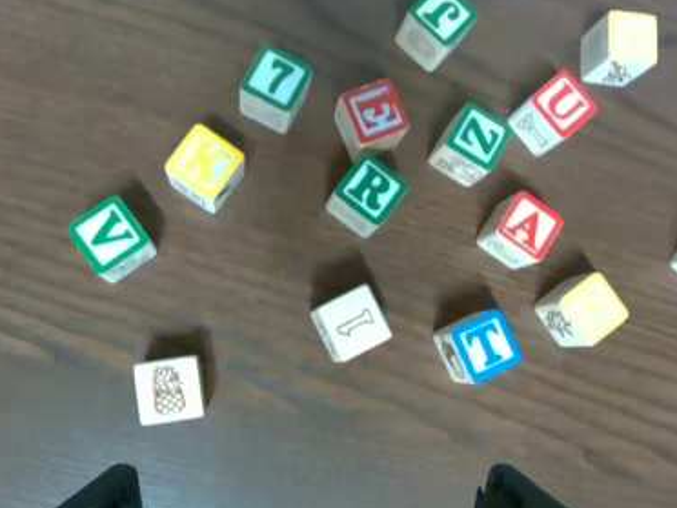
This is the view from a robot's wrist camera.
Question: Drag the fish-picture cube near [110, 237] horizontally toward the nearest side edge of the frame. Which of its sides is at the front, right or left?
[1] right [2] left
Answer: 2

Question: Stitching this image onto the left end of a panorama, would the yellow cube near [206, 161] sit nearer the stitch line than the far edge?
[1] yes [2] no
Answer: 2

